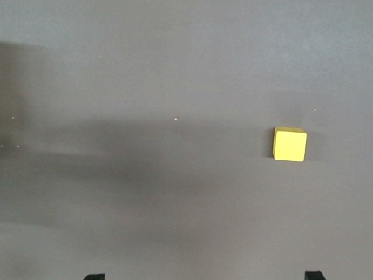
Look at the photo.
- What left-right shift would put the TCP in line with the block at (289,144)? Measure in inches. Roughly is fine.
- 5 inches right, more or less.
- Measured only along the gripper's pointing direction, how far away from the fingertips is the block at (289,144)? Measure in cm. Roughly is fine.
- It's 40 centimetres.
